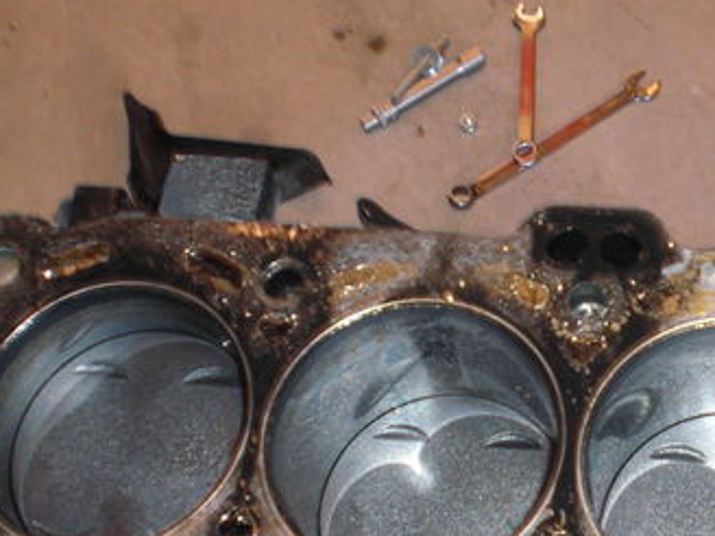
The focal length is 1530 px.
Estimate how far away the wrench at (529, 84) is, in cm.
104.7
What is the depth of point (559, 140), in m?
1.026
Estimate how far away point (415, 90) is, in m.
1.082
